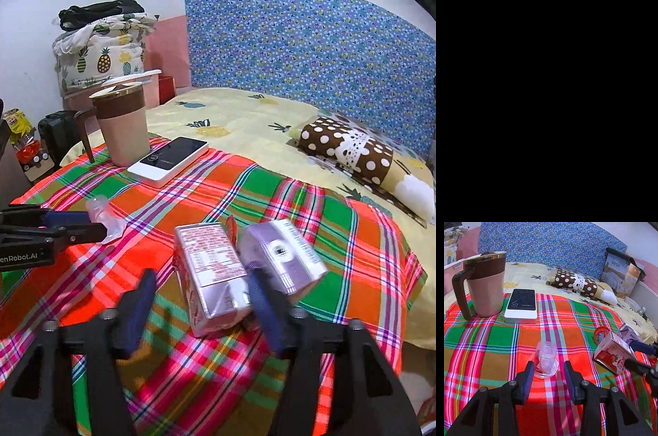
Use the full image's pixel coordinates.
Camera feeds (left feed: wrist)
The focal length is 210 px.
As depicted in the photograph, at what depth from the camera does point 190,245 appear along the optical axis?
14.9cm

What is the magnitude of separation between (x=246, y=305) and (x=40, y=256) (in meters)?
0.14

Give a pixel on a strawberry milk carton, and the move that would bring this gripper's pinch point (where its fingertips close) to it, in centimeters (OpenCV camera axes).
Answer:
(210,275), offset (0.6, -0.2, 0.5)

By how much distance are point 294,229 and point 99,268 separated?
0.610ft

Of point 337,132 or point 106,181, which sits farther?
point 337,132

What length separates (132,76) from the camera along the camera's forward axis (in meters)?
0.77

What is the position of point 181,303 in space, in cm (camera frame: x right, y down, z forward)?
(-3.0, 7.5, 16.7)

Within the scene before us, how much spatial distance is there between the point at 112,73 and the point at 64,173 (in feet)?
2.42

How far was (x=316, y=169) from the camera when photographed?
50.3cm

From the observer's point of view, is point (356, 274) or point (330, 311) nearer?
point (330, 311)

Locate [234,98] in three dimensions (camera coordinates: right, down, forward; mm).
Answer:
(99, -629, 960)

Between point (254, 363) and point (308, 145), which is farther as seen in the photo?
point (308, 145)

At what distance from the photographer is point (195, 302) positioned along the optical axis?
5.24 inches

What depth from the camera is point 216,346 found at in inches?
5.58

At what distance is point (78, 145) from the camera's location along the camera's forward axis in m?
0.62

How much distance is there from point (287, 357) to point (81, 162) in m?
0.44

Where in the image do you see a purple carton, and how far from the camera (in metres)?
(283,258), 0.123 metres

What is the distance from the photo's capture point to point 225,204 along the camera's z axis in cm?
25.2

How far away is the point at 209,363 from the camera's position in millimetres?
132
